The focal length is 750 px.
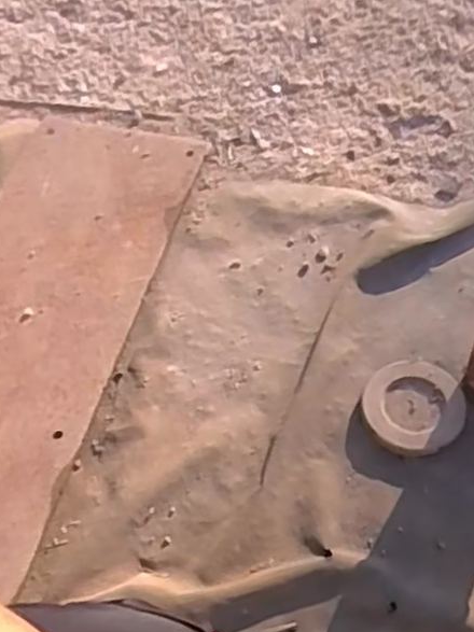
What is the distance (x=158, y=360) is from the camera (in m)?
0.95

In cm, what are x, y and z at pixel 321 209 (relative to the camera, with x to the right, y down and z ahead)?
(12.2, -14.3, 110.0)

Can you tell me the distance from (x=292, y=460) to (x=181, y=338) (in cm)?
22.4

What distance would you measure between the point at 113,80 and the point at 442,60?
1.768ft

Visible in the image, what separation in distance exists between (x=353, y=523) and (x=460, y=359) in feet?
0.88

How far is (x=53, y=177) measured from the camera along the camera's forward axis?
1.14 m

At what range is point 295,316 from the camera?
988mm

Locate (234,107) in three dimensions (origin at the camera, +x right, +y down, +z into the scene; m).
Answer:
(0.001, -0.316, 1.267)

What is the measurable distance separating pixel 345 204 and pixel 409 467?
0.42 m

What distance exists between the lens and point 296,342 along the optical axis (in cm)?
96.1

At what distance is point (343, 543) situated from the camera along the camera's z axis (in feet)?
2.58

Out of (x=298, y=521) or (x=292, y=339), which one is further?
(x=292, y=339)

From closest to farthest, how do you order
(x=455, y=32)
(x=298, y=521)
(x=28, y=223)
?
(x=298, y=521) < (x=28, y=223) < (x=455, y=32)

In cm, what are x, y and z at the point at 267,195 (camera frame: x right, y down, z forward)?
(4.7, -16.5, 113.3)

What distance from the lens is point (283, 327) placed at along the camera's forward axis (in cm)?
97.9

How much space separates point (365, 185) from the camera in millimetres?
1143

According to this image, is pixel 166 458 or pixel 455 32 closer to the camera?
pixel 166 458

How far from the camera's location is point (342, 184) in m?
1.14

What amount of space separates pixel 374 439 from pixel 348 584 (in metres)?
0.18

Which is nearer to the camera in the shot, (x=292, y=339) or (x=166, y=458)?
(x=166, y=458)

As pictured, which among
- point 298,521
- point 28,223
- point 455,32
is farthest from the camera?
point 455,32

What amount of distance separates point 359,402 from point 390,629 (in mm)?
276

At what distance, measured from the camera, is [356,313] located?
97.8 centimetres
